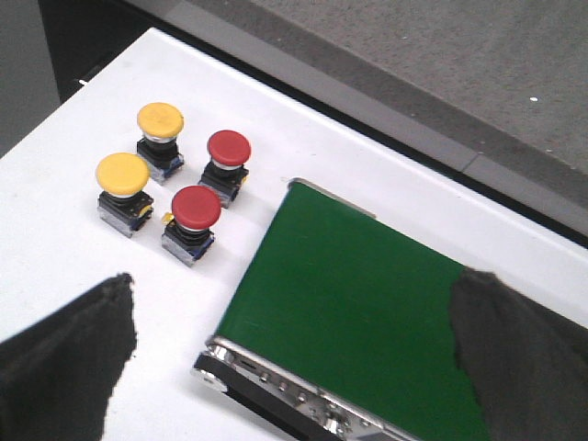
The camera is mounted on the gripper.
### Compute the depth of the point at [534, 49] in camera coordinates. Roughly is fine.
roughly 0.58 metres

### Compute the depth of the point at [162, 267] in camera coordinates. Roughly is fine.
roughly 0.39 metres

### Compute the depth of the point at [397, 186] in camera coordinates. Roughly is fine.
roughly 0.51 metres

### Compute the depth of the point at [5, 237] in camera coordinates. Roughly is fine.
roughly 0.37 metres

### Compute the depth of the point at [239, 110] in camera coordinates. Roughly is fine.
roughly 0.51 metres

